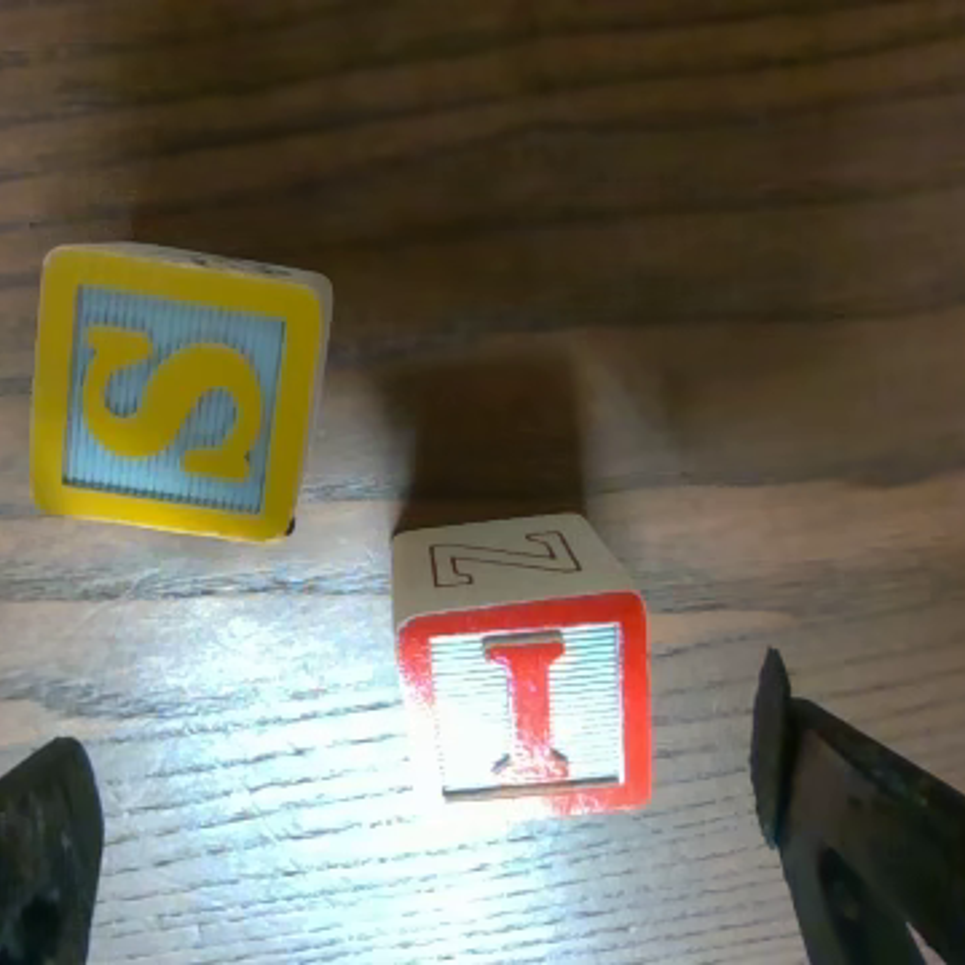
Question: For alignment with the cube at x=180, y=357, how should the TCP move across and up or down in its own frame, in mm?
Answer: It's 25 millimetres to the left and 44 millimetres up.

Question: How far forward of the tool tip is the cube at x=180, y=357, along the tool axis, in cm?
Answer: Approx. 2.0 centimetres.

